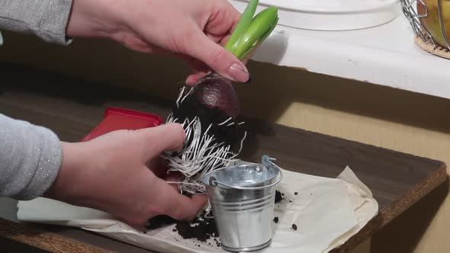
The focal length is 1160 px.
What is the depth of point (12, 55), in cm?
131.4
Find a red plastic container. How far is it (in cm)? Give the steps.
Location: (123, 122)
Edge pixels: (81, 139), (160, 116)
Apparent span = sqrt((160 - 81)**2 + (139 - 116)**2) = 82 px
True span ~ 7.0 cm
Depth = focal length * true span / apparent span = 1160 * 7.0 / 82 = 99.0 cm
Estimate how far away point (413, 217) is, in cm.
108.2
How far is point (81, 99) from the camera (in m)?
1.149
